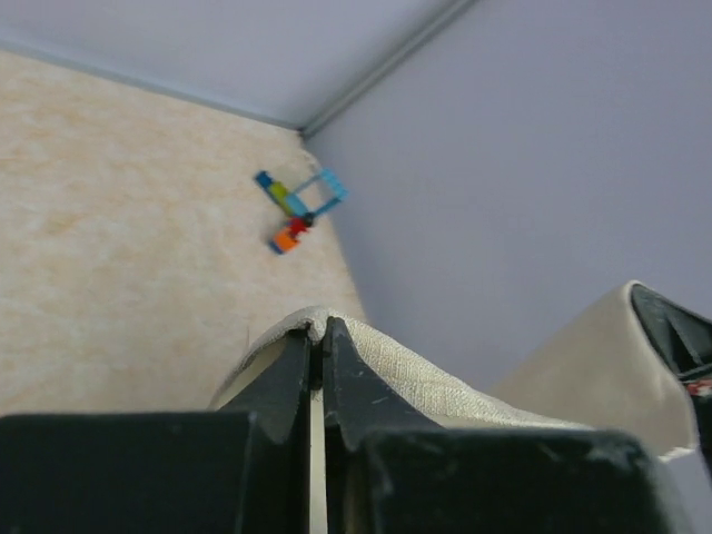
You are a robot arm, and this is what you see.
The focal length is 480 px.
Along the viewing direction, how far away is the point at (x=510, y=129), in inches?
It's 33.1in away.
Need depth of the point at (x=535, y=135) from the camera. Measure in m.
0.821m.
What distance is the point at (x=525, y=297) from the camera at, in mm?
843mm, roughly.
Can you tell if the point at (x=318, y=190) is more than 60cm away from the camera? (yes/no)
yes
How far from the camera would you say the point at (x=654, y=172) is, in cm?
Somewhere near 72.9cm.
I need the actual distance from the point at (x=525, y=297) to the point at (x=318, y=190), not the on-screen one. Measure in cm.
Just about 43.9cm.
